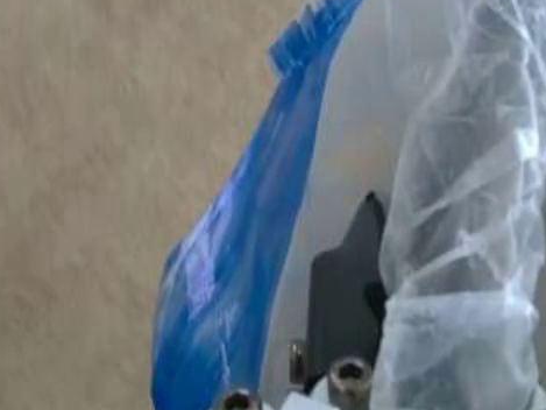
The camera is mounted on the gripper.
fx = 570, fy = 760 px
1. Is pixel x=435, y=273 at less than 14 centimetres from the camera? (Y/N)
Y
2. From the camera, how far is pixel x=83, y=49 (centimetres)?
63.2
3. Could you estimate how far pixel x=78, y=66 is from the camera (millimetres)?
620
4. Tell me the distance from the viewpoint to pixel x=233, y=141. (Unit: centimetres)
65.6
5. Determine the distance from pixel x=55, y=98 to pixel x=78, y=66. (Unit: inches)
1.6
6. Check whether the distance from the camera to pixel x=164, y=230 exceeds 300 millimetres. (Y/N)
Y
